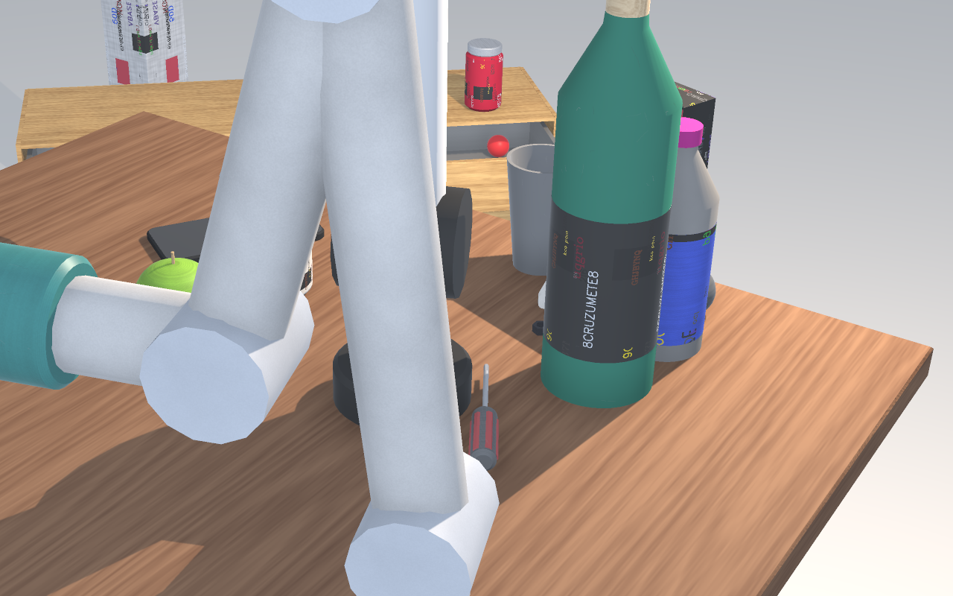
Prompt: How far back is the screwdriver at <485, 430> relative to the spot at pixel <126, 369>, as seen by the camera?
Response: 16.5 inches.

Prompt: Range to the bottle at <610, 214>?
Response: 39.1 inches.

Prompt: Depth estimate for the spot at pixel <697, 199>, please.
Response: 42.2 inches.

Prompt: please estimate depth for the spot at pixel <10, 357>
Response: 23.0 inches.

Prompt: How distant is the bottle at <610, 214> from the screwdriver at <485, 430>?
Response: 6.9 inches.

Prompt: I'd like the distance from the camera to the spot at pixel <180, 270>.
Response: 44.0 inches.

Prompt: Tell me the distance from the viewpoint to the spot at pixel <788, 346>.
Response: 45.6 inches.

